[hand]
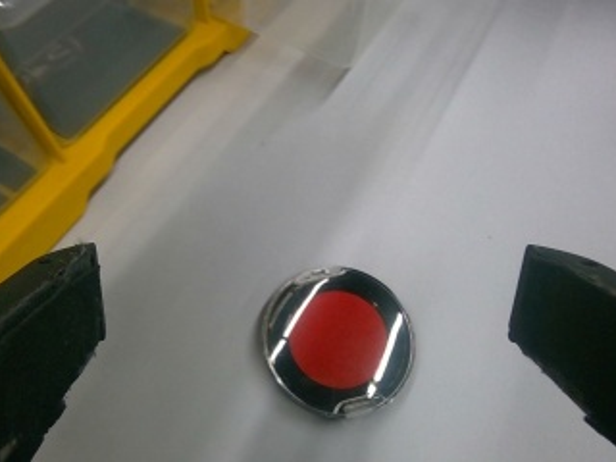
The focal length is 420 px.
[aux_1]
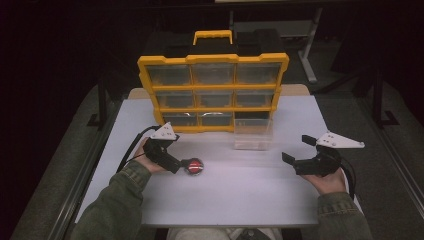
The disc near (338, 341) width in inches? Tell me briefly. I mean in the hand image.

About 2.5 in, judging by the image.

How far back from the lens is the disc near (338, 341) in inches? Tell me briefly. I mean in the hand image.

The depth is 6.9 in.

